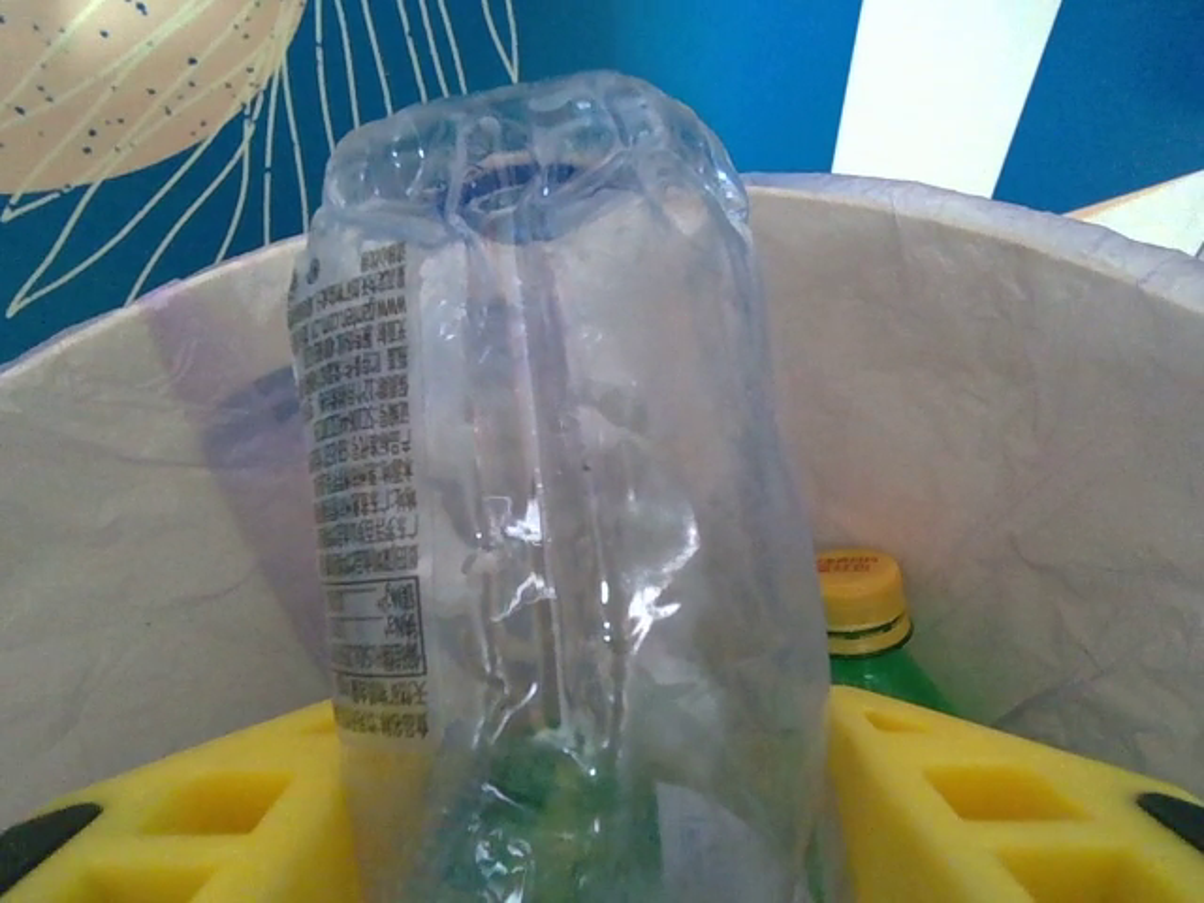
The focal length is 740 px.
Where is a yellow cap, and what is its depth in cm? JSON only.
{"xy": [858, 578], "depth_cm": 20.7}
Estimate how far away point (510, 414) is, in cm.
6.9
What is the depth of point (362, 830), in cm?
7.0
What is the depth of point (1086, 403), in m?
0.146
